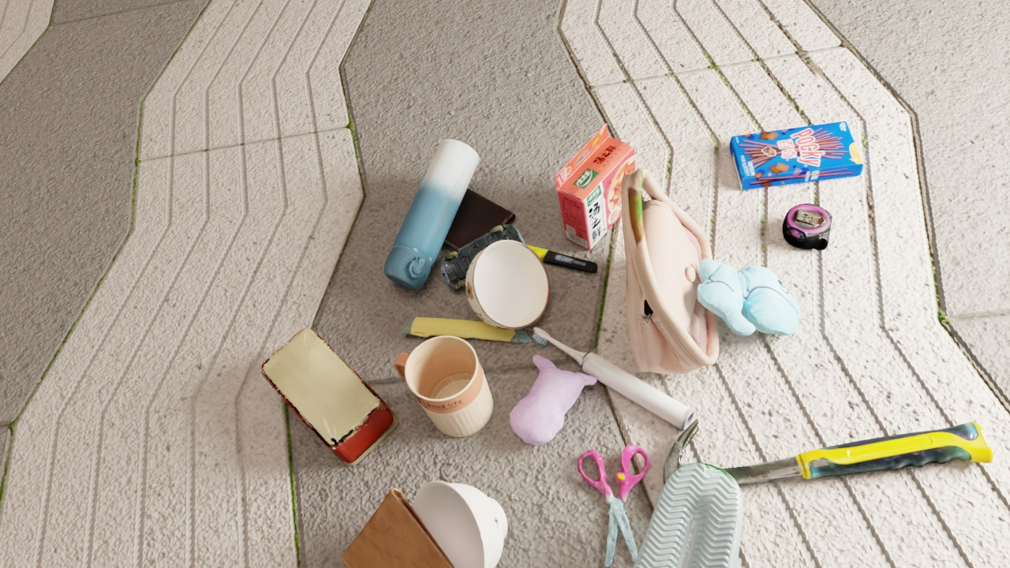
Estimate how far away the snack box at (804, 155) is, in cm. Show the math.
Edge pixels: (735, 163), (859, 147)
True size ≈ 17.2 cm
Apparent size = √((859 - 735)² + (163 - 147)²) = 125 px
Focal length ≈ 720 px
Depth = focal length · true size / apparent size = 720 · 17.2 / 125 = 99.1 cm
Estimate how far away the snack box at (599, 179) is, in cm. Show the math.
Edge pixels: (634, 149), (563, 226)
True size ≈ 13.9 cm
Apparent size = √((634 - 563)² + (226 - 149)²) = 105 px
Depth = focal length · true size / apparent size = 720 · 13.9 / 105 = 95.3 cm
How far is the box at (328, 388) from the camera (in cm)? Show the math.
Edge pixels: (280, 347), (374, 446)
True size ≈ 16.8 cm
Apparent size = √((374 - 280)² + (446 - 347)²) = 137 px
Depth = focal length · true size / apparent size = 720 · 16.8 / 137 = 88.3 cm
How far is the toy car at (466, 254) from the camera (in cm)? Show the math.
Edge pixels: (445, 279), (514, 226)
True size ≈ 11.9 cm
Apparent size = √((514 - 445)² + (279 - 226)²) = 87 px
Depth = focal length · true size / apparent size = 720 · 11.9 / 87 = 98.5 cm
